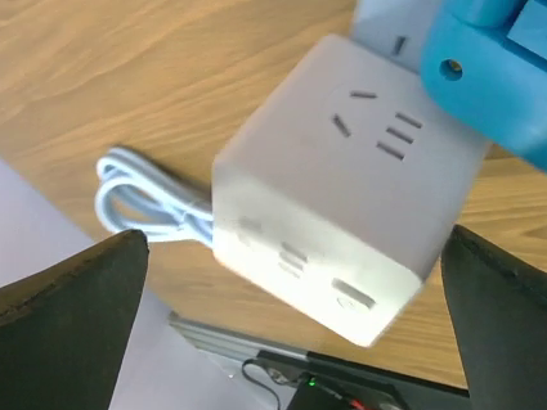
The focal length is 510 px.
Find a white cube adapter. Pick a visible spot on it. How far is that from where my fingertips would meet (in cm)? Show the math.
Where the fingertips would meet: at (292, 239), depth ≈ 14.9 cm
White cube adapter: at (343, 181), depth ≈ 12.4 cm
Forward = object depth − fingertip depth = 12.4 − 14.9 = -2.5 cm
Right of the fingertips ≈ 1.3 cm
Down from the fingertips ≈ -1.7 cm
Straight-line distance = √(forward² + right² + down²) = √((-2.5)² + 1.3² + (-1.7)²) = 3.3 cm
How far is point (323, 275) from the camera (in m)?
0.137
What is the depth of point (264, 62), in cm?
22.1
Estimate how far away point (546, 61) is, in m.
0.108
